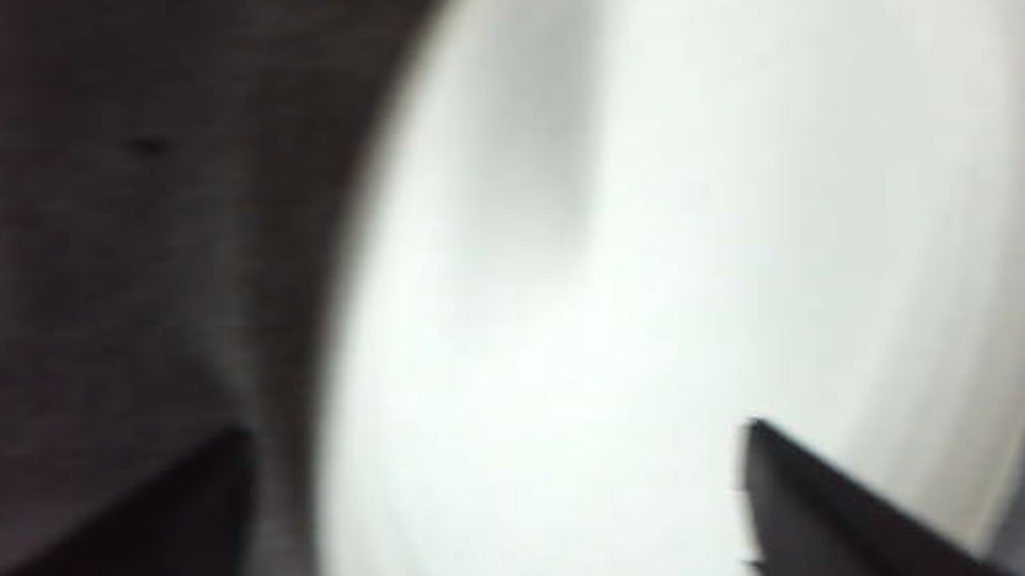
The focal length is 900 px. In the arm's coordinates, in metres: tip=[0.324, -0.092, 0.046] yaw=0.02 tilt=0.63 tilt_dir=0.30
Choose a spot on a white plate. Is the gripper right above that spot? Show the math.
White plate: pixel (746, 193)
Where the gripper would land: (418, 395)
Offset right in the image ≈ 0.076 m
Offset up in the image ≈ 0.025 m
Image right, in the arm's axes = (cos(yaw), sin(yaw)) = (cos(0.02), sin(0.02)) = (1.000, 0.020)
Image up, in the arm's axes = (-sin(yaw), cos(yaw)) = (-0.020, 1.000)
Move = offset right * image right + offset up * image up = 0.076 * (1.000, 0.020) + 0.025 * (-0.020, 1.000) = (0.075, 0.027) m
Goal = tip + move = (0.324, -0.092) + (0.075, 0.027) = (0.399, -0.065) m
Distance to move = sqrt(0.075^2 + 0.027^2) = 0.080 m
Lined up (within 0.02 m)? 0.080 >= 0.02, so no
